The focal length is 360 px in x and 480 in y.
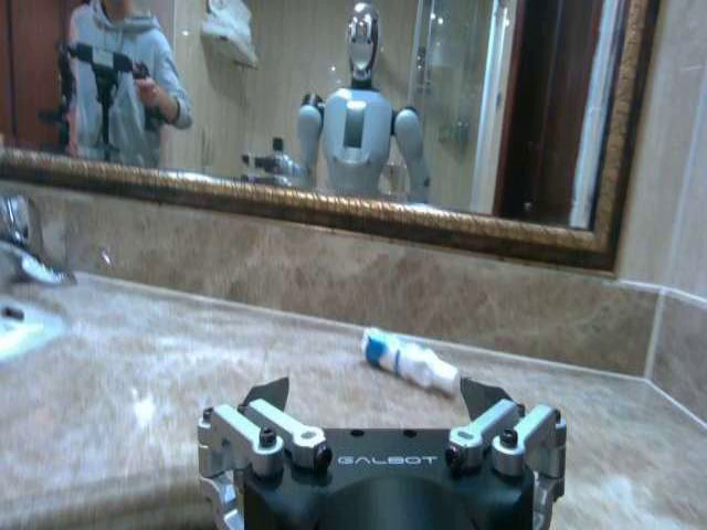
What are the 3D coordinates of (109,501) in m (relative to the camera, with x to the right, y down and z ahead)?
(-0.192, 0.135, 0.277)

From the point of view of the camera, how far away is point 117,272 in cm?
71.8

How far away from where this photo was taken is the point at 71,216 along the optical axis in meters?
0.73

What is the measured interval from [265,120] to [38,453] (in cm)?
249.6

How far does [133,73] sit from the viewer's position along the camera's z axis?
4.790ft

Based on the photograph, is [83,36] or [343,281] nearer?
[343,281]

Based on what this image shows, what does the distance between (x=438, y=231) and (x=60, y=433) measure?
0.54 m

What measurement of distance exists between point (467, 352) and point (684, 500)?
11.82 inches

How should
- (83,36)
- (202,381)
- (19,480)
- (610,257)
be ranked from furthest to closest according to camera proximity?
(83,36), (610,257), (202,381), (19,480)

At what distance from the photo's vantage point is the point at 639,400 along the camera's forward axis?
1.779 feet

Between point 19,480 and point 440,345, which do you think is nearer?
point 19,480

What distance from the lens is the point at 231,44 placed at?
2.43 meters

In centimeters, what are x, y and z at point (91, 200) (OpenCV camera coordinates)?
(-53.6, -10.7, 71.9)

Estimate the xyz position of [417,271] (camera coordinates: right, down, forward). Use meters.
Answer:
(0.109, 0.000, 0.645)

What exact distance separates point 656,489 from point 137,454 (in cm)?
50.3

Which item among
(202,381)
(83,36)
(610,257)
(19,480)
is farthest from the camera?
(83,36)

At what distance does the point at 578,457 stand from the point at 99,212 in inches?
34.05

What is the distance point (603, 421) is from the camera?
1.552 feet

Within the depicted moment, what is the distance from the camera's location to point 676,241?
0.60 meters

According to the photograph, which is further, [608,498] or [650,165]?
[650,165]

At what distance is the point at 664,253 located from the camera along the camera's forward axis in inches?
24.15

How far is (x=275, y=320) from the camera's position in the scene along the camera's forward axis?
639 millimetres

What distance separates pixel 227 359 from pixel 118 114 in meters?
1.38
